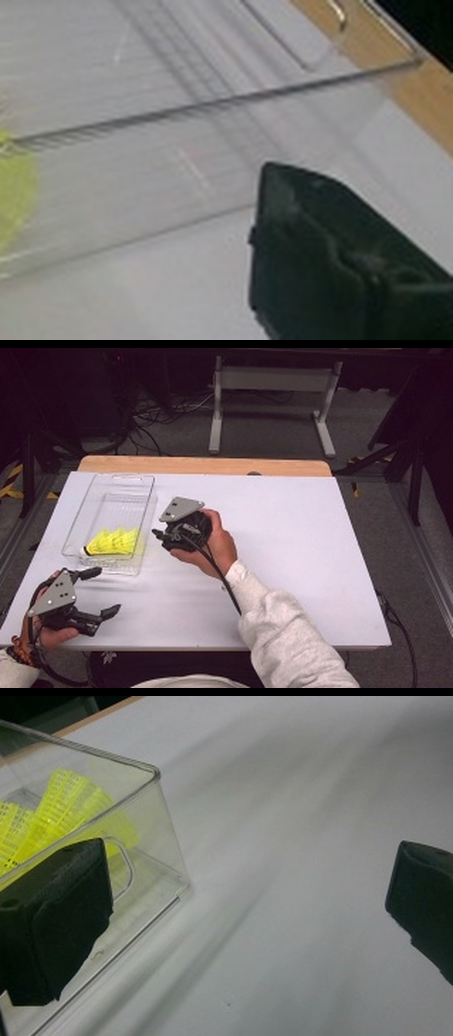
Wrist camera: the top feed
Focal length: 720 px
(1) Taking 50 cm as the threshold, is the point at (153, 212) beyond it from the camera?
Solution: No
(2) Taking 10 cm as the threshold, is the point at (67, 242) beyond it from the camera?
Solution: Yes
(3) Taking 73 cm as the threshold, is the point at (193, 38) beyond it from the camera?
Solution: No
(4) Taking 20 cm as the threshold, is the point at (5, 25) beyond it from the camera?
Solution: Yes
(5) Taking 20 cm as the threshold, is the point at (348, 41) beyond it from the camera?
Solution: Yes
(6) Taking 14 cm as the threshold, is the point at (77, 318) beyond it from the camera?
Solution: Yes
